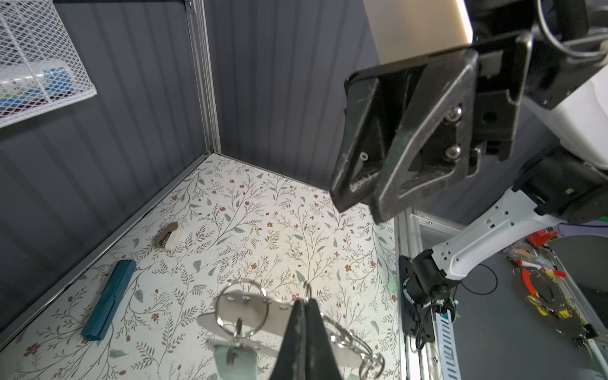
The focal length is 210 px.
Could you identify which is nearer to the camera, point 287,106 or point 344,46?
point 344,46

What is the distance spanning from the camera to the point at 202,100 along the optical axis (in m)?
0.729

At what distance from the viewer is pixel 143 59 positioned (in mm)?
500

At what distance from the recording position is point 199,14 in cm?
57.8

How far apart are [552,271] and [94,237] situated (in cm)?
131.3

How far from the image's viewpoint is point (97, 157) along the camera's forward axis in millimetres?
467

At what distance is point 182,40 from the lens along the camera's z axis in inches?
23.22

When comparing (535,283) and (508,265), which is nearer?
(535,283)

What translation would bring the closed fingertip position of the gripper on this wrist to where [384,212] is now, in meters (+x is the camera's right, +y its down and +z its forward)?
(0.039, -0.041, 0.007)

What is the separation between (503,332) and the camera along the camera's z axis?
0.530 meters

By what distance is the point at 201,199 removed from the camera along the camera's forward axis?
2.155ft

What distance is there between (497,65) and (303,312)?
0.480ft

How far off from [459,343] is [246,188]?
0.688 m

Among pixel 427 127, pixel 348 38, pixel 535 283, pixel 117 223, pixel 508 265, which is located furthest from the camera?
pixel 508 265

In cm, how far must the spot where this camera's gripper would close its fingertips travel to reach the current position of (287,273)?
47.5

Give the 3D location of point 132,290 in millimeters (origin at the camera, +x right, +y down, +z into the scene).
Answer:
(-369, 201, 458)

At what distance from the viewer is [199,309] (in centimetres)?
45.5

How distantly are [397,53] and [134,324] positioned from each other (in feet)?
1.921

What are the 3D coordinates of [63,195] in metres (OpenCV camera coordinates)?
(-0.482, 0.009, 0.427)

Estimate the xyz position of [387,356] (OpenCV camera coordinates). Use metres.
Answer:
(0.178, 0.333, 0.455)

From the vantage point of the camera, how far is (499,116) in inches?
4.70

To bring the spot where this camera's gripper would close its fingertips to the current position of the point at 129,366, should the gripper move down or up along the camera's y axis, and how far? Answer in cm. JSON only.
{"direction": "down", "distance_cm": 24.1}

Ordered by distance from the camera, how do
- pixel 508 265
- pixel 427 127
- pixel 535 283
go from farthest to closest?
pixel 508 265, pixel 535 283, pixel 427 127

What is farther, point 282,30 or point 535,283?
point 535,283

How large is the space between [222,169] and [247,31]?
408mm

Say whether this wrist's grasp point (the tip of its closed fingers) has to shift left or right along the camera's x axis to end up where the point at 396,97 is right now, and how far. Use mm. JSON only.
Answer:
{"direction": "right", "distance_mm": 60}

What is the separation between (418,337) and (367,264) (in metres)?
0.185
